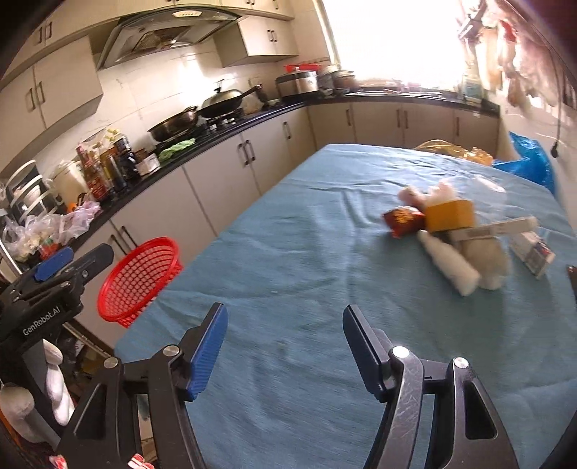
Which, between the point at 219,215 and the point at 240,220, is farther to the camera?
the point at 219,215

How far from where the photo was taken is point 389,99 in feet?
3.603

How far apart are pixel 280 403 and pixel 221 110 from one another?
1.469 m

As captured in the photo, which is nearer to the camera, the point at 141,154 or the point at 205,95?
the point at 141,154

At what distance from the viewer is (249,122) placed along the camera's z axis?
108.3cm

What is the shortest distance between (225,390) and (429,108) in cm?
163.4

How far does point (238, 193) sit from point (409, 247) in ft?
3.435

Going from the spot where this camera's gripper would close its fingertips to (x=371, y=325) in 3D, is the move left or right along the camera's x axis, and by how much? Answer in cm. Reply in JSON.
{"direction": "right", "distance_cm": 8.1}

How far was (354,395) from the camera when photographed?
14.5cm

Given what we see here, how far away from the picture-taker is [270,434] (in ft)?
0.436

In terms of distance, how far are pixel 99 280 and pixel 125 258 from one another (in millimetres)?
451

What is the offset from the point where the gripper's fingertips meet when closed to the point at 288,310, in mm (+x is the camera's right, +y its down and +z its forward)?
(4, 27, 97)

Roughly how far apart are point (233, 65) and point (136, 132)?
40.23 inches

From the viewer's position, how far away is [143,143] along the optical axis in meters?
1.062

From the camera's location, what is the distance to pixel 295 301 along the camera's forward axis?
23.2 cm

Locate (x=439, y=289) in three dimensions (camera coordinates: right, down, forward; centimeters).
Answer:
(16.7, 4.3, 19.3)

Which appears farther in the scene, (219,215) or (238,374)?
(219,215)

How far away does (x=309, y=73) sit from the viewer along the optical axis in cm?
130.1

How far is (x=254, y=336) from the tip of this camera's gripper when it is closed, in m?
0.100

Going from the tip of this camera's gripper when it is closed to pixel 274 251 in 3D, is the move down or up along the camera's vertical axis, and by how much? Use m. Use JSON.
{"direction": "up", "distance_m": 0.032}

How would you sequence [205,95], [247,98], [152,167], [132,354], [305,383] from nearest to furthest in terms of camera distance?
[305,383]
[132,354]
[152,167]
[205,95]
[247,98]

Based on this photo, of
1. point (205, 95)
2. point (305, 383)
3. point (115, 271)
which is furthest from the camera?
point (205, 95)

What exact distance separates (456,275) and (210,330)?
9.00 inches

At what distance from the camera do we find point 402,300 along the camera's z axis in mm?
199

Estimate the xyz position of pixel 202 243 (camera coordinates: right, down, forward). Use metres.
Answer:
(-0.402, -0.028, 1.044)

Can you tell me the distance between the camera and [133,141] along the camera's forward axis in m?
1.003

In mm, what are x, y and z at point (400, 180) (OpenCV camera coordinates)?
(224, -132, 369)
